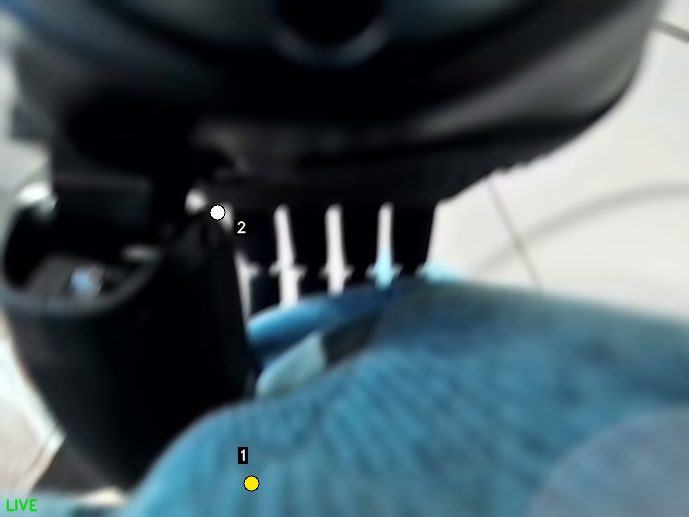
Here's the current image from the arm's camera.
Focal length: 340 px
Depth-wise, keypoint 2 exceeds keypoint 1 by 0.020 m.
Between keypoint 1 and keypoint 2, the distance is 0.055 m.
